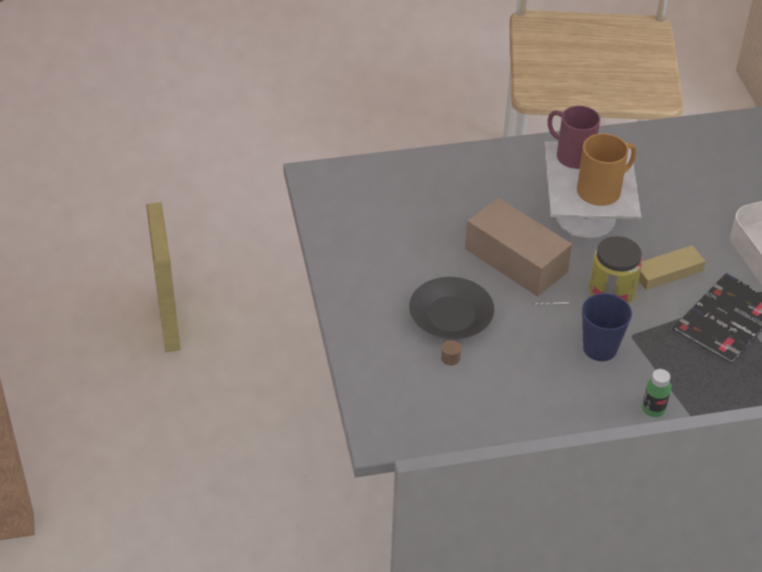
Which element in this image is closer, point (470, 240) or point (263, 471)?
point (470, 240)

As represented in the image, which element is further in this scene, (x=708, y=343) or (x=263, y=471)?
(x=263, y=471)

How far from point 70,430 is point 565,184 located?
145.7 centimetres

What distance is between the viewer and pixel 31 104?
14.931 feet

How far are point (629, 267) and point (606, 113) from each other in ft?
3.819

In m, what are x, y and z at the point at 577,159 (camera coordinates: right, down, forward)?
(0.381, -0.245, 2.952)

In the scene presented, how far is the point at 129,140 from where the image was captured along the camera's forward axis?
4.447 m

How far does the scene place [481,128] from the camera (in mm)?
4515

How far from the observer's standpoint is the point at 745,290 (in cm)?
288.7

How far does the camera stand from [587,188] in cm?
288.0

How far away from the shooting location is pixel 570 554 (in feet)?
7.446

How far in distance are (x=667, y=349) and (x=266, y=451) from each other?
1.222 meters

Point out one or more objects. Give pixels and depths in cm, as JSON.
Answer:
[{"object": "block", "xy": [670, 267], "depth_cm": 290.2}, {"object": "mug", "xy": [574, 132], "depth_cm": 290.8}]

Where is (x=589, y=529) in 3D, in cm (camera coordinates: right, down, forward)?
(30.6, 35.8, 223.2)

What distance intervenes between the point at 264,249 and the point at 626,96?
1.051 m

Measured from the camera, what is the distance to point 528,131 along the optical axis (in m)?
4.509

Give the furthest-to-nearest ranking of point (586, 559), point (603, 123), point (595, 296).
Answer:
point (603, 123)
point (595, 296)
point (586, 559)

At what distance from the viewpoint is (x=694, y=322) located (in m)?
2.829
